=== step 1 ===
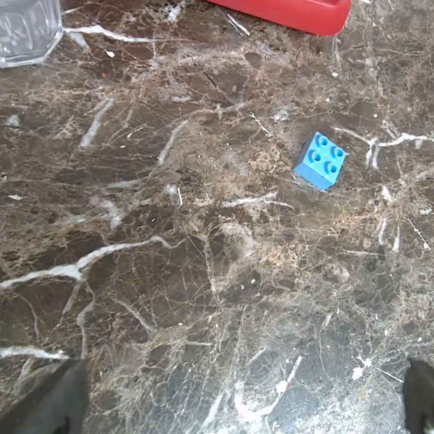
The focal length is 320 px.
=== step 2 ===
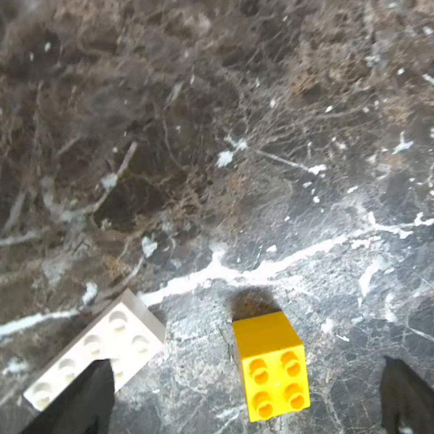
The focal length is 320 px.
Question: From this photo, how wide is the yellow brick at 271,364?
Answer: 1.3 inches

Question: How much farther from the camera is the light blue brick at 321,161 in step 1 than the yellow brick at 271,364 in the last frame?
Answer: 4.2 inches

